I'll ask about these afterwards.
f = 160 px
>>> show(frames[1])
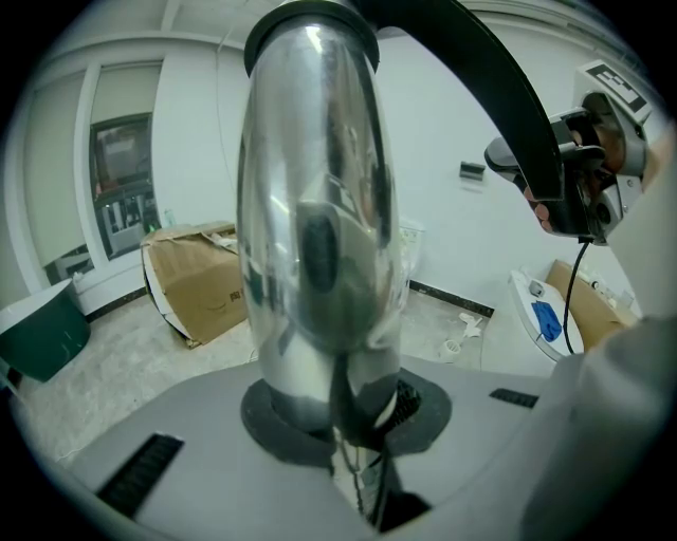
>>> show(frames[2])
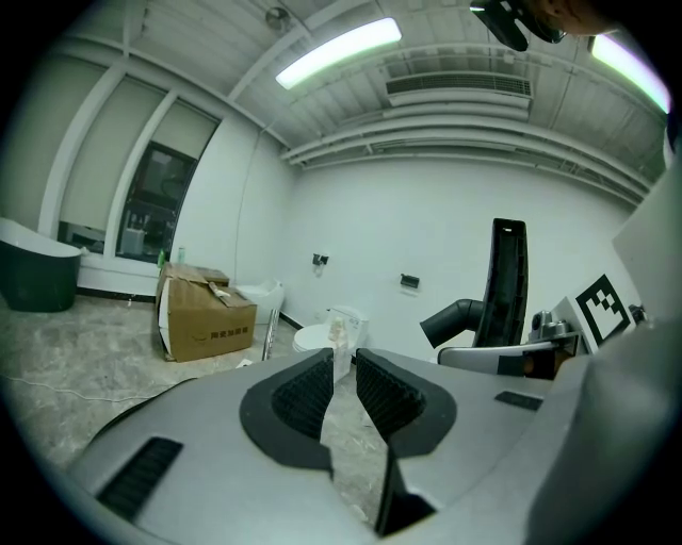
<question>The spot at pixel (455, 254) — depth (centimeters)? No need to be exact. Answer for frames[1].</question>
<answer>Approximately 109cm.</answer>
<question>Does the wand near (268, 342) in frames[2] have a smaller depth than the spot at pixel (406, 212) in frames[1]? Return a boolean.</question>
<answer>True</answer>
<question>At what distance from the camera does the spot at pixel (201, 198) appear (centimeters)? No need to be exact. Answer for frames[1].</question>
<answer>Approximately 127cm.</answer>
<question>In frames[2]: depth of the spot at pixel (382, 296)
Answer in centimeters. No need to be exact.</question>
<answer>Approximately 158cm.</answer>
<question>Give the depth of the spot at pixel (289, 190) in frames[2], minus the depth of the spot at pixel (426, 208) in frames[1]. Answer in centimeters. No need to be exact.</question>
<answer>135cm.</answer>
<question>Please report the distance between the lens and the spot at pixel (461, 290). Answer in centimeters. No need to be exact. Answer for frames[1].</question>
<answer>Approximately 114cm.</answer>
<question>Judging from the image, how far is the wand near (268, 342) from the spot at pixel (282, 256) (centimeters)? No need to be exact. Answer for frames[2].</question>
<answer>Approximately 208cm.</answer>
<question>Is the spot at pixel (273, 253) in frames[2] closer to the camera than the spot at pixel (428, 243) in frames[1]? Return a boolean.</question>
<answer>False</answer>
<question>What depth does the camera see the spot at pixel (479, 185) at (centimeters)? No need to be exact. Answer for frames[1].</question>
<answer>Approximately 82cm.</answer>
